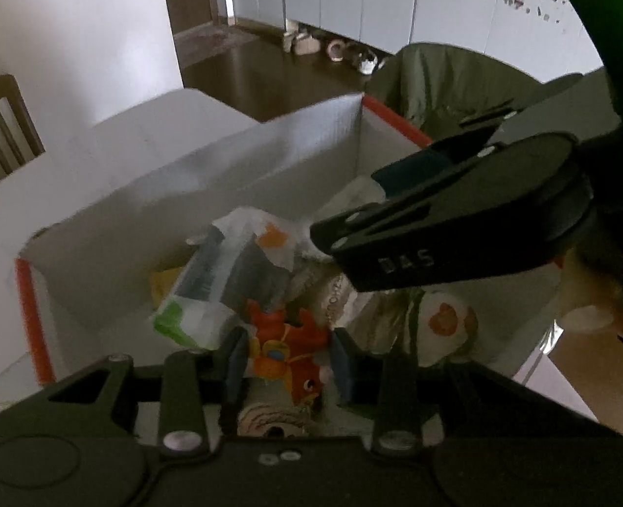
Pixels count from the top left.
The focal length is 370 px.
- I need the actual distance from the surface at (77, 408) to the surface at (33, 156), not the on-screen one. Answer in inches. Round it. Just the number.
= 43
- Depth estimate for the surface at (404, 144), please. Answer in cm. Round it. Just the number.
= 25
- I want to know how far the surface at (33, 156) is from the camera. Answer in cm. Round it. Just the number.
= 80
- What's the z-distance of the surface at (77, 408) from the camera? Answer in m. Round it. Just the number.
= 0.06
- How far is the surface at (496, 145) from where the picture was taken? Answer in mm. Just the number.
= 106
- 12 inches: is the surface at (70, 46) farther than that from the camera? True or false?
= True.
